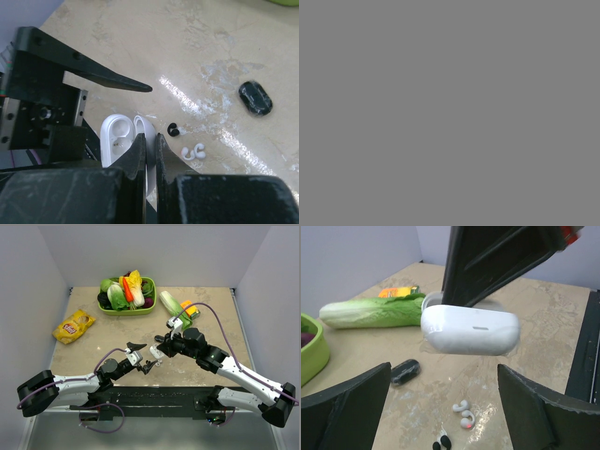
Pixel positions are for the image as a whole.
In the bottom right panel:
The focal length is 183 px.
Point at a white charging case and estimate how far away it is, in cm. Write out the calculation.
Pixel: (470, 329)
Endpoints: (421, 326), (519, 337)
Size in pixels = sqrt((519 - 421)^2 + (337 - 326)^2) = 99 px
Physical size: about 6.0 cm
Distance from the camera = focal length * physical size / size in pixels = 183 * 6.0 / 99 = 11.1 cm
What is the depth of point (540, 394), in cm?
8.5
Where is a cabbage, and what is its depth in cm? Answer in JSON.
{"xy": [371, 312], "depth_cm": 45.1}
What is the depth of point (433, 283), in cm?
66.3
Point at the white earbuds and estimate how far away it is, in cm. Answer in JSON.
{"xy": [463, 412], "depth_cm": 29.0}
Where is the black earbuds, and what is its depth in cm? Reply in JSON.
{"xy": [445, 442], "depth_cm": 26.0}
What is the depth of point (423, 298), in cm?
45.7
